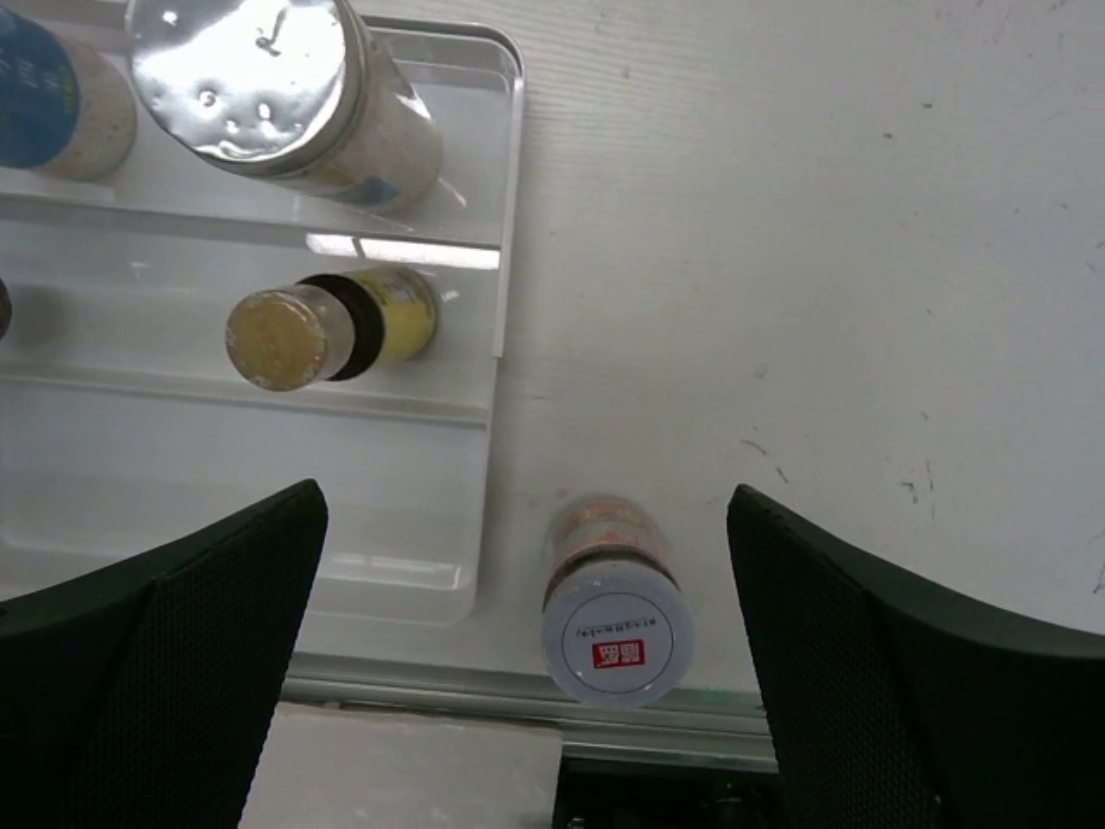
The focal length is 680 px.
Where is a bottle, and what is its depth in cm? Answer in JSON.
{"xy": [615, 622], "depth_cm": 26.7}
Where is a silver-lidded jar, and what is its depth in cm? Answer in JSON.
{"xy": [278, 90], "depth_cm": 17.1}
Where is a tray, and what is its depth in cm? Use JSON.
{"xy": [135, 439], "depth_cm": 34.3}
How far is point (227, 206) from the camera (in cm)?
31.9
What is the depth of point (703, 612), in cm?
36.8
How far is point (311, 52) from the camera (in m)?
0.169
